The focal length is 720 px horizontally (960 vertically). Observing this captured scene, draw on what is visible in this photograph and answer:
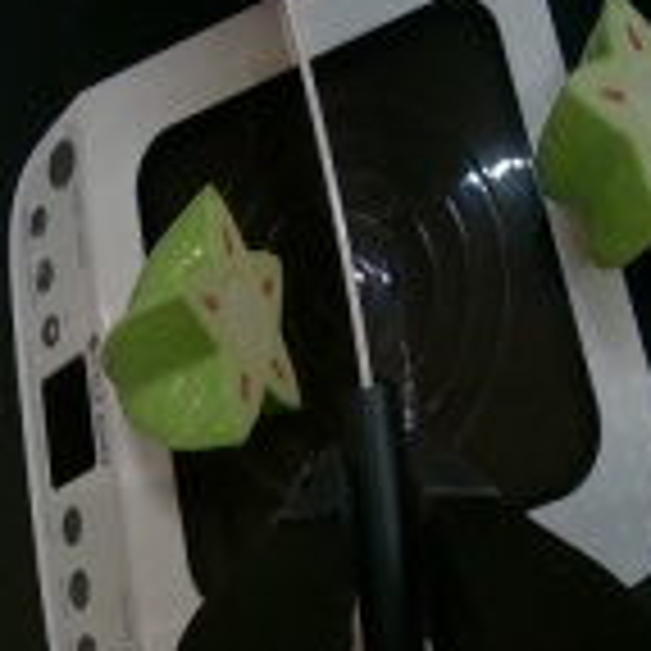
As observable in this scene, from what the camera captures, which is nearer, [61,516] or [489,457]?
[489,457]

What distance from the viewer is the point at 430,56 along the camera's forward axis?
0.20 m

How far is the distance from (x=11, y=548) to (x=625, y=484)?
0.20m

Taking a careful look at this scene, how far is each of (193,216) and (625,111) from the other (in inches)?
3.93

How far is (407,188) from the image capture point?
0.20 meters

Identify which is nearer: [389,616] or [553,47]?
[389,616]

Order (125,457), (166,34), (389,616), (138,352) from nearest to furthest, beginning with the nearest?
(389,616)
(138,352)
(125,457)
(166,34)

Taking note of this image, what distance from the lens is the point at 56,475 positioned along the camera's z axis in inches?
8.58

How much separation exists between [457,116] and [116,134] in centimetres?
10.4

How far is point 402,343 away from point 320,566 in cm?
9.6

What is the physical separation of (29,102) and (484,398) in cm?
20.0

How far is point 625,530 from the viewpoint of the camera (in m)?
0.17

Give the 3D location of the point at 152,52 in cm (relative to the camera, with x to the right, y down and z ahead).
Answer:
(-6.3, -7.5, 27.2)

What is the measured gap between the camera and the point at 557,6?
0.746ft

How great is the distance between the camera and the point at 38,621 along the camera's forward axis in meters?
0.24

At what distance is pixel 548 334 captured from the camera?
180 millimetres

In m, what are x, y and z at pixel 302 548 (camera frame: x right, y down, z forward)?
(-0.003, 0.025, 0.104)

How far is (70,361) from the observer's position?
22.0cm

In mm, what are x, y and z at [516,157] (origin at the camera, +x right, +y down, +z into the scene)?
(51, -33, 192)

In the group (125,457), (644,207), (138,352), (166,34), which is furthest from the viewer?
(166,34)

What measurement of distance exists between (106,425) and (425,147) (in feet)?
0.36

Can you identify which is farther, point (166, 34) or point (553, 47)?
point (166, 34)

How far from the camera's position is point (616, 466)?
168 mm
